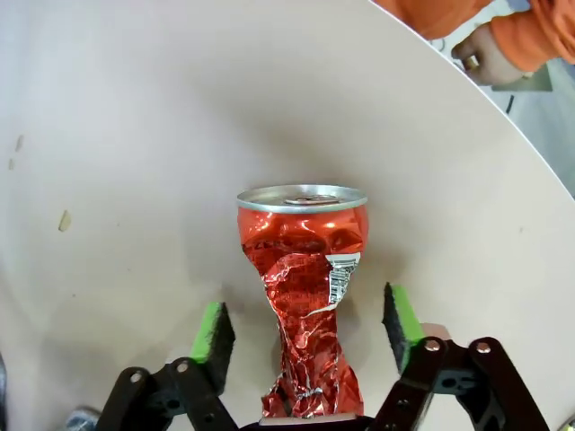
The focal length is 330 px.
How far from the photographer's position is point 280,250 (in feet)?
0.36

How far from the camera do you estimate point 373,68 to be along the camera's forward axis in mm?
146

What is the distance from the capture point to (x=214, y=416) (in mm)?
76

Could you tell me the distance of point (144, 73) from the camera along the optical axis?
5.53 inches

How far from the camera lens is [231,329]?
14.0cm

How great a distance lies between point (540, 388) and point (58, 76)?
0.41 m

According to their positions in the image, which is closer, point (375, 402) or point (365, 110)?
point (365, 110)

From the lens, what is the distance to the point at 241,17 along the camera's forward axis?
0.14 meters

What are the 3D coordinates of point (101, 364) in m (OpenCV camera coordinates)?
(-0.115, 0.088, 0.163)

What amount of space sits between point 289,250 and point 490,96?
1245 mm

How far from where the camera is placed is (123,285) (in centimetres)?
15.6

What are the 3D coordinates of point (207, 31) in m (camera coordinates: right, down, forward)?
(-0.040, -0.093, 0.139)

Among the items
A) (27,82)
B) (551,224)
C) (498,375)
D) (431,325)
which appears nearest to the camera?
(498,375)

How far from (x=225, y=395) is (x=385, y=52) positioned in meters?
0.21

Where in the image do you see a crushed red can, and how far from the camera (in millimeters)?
[305, 270], 112 millimeters

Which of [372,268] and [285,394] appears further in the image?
[372,268]

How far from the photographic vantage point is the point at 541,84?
99.0 cm

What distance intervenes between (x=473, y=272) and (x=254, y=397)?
5.72 inches
